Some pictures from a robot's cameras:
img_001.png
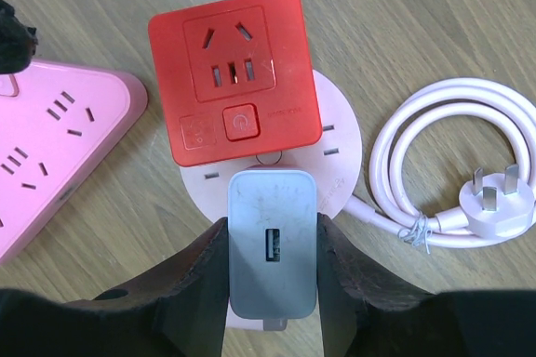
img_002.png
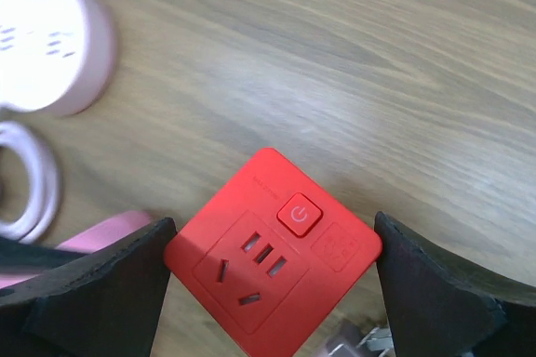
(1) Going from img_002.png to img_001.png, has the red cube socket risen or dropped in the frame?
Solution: risen
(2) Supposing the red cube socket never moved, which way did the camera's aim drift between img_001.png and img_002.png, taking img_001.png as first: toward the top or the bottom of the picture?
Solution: the top
